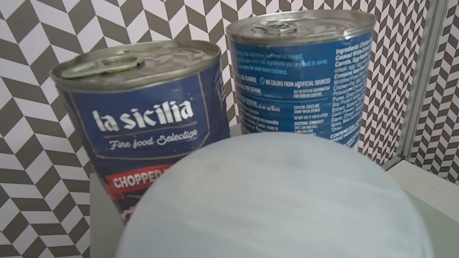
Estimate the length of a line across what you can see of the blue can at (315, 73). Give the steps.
Physical size ≈ 7.3 cm
Edges: (232, 62), (366, 80)
Size in pixels = √((366 − 232)² + (80 − 62)²) = 135 px
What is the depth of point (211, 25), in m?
0.350
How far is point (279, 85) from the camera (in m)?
0.128
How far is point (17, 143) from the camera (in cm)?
27.6
